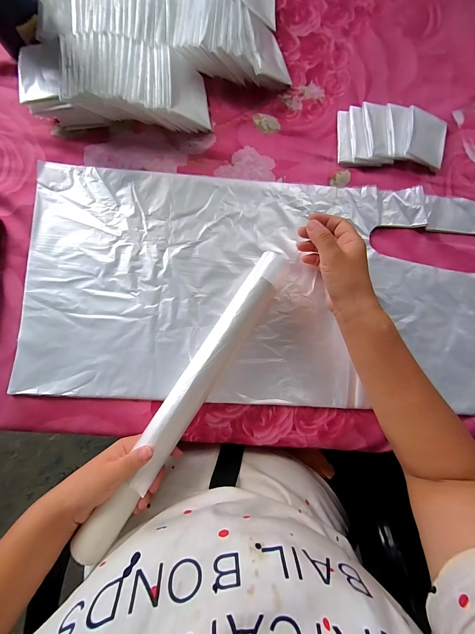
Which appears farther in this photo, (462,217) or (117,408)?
(462,217)

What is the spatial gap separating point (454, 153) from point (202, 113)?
1.227ft

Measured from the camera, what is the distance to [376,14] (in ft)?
1.31

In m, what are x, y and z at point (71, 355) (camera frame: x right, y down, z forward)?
(-0.213, 0.049, 0.326)

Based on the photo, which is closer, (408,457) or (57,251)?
(408,457)

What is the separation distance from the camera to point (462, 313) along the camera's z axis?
347 mm

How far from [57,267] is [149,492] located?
0.987ft

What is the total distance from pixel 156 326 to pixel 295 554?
0.27 meters

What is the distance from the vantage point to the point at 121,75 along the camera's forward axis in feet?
1.06

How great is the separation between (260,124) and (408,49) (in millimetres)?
268

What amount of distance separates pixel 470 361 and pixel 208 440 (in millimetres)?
365

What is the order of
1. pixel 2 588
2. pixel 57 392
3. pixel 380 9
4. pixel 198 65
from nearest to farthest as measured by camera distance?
pixel 2 588
pixel 57 392
pixel 198 65
pixel 380 9

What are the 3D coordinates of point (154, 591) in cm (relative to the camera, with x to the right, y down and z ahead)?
(-5.8, 19.1, 17.7)

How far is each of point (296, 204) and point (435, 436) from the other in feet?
1.03

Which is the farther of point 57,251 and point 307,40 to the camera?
point 307,40

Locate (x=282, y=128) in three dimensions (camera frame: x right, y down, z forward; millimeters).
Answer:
(66, -276, 371)

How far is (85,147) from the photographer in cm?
35.5

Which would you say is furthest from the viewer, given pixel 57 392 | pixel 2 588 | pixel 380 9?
pixel 380 9

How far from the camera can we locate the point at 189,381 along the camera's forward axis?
0.950 feet

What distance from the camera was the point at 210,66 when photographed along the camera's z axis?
13.89 inches

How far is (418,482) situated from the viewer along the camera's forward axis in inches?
10.45

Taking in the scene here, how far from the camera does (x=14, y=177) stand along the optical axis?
0.35m

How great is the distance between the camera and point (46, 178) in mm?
342
